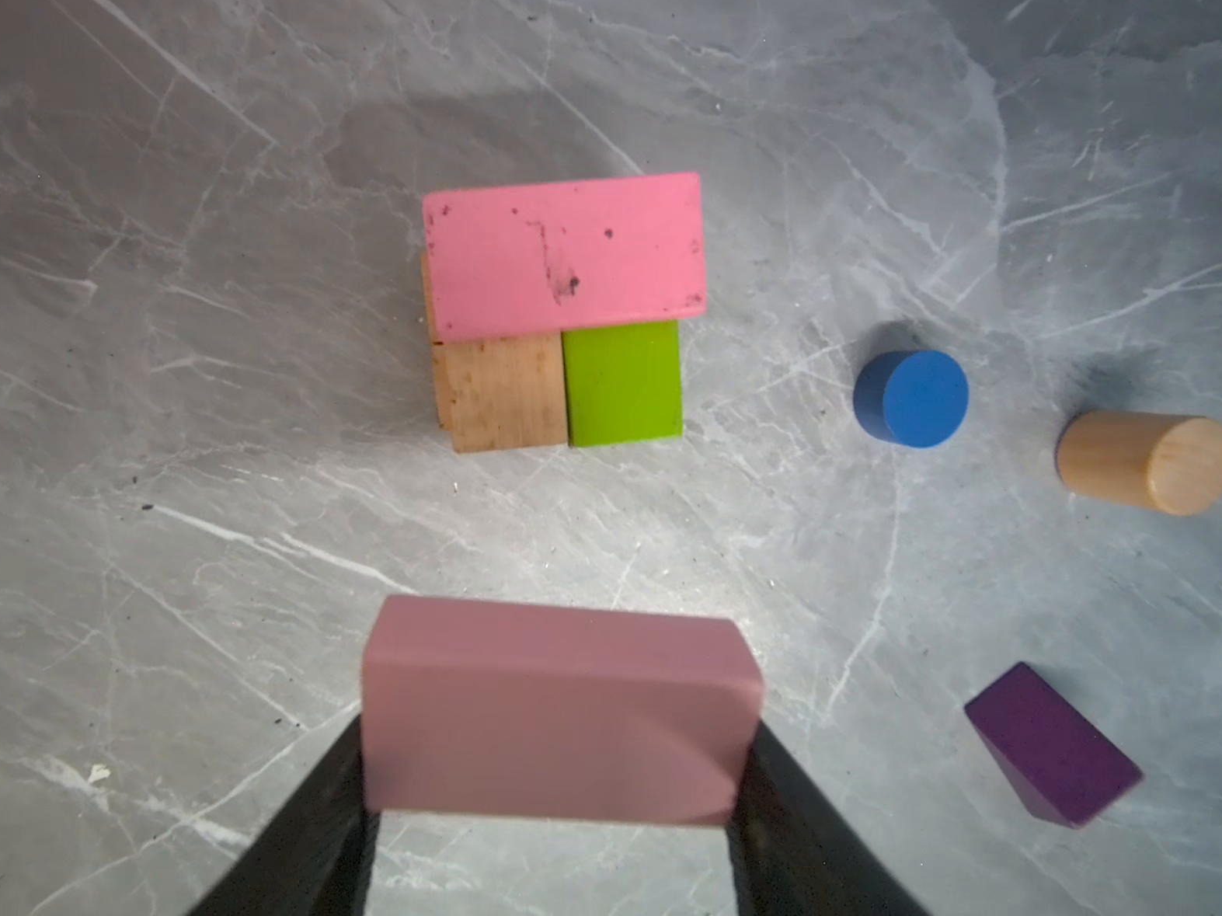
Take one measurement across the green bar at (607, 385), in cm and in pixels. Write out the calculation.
Actual size ≈ 2.9 cm
Edges: (567, 389), (679, 378)
Size in pixels = sqrt((679 - 567)^2 + (389 - 378)^2) = 113 px
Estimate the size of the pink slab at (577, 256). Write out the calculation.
Actual size ≈ 6.0 cm
Edges: (430, 267), (704, 247)
Size in pixels = sqrt((704 - 430)^2 + (267 - 247)^2) = 275 px
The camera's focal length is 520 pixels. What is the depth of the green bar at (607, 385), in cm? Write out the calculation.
Distance from the camera = focal length * actual size / size in pixels = 520 * 2.9 / 113 = 13.3 cm
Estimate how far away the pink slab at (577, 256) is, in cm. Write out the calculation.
Distance from the camera = focal length * actual size / size in pixels = 520 * 6.0 / 275 = 11.3 cm
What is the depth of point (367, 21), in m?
0.16
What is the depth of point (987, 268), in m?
0.18
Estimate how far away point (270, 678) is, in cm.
18.0
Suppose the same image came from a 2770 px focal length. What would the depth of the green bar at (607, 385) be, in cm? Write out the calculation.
Distance from the camera = focal length * actual size / size in pixels = 2770 * 2.9 / 113 = 71.1 cm
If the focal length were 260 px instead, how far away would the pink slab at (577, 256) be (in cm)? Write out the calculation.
Distance from the camera = focal length * actual size / size in pixels = 260 * 6.0 / 275 = 5.7 cm
